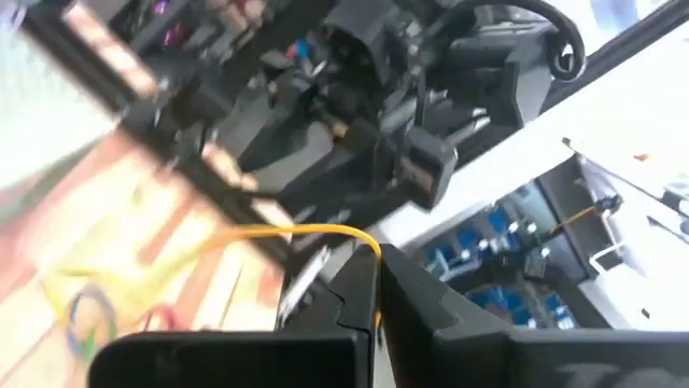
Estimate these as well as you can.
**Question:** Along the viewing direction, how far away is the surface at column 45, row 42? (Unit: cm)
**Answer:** Estimated at 53.4 centimeters.

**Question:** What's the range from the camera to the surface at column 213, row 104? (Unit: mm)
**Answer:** 579 millimeters.

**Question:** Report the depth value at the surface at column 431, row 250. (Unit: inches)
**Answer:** 187.5 inches from the camera.

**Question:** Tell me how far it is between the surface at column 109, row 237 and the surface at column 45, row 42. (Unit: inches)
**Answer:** I'd say 13.6 inches.

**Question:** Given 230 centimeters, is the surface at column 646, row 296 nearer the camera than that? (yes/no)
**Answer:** no

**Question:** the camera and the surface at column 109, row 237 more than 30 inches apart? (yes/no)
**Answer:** no

